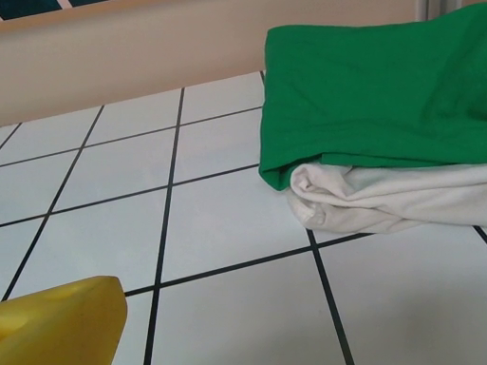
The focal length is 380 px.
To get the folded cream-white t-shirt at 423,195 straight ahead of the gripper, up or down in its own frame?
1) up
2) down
2) down
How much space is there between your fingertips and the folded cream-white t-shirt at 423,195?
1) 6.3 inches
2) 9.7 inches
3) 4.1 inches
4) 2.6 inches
1) 6.3 inches
